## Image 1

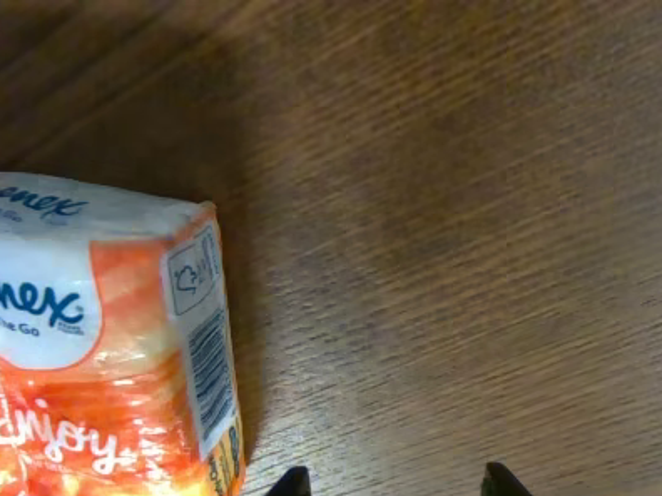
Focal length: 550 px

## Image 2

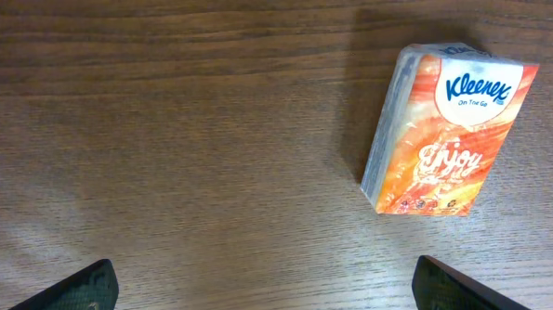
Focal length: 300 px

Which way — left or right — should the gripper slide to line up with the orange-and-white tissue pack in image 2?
right
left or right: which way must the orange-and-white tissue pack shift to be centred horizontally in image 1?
right
